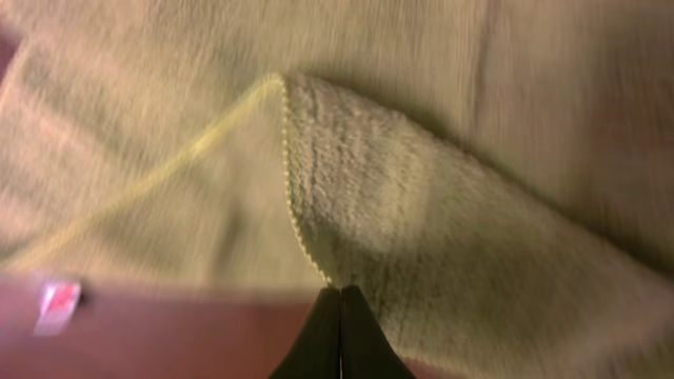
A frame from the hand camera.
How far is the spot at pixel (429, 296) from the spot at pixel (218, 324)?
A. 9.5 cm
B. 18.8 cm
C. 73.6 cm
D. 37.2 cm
A
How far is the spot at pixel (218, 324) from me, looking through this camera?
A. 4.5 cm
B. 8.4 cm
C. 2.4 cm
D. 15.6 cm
D
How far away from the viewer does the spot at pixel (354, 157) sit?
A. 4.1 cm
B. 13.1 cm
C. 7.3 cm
B
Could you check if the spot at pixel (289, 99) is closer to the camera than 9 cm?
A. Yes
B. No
B
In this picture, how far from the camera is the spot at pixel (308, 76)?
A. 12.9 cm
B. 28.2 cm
A
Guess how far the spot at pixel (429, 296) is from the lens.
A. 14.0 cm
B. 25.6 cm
A
